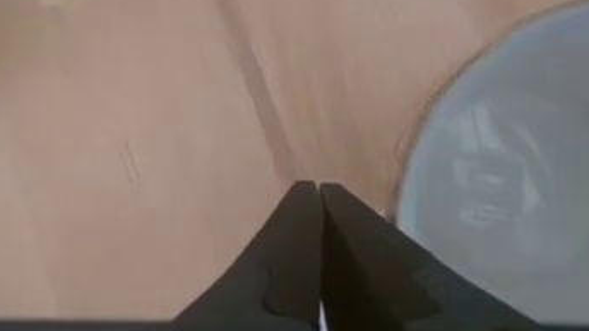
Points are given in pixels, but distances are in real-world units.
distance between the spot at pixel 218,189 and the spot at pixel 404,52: 12.1 centimetres
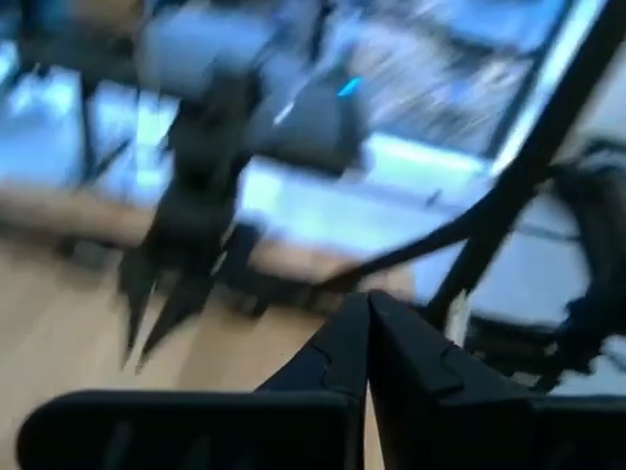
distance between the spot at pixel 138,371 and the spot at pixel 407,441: 50.8 centimetres
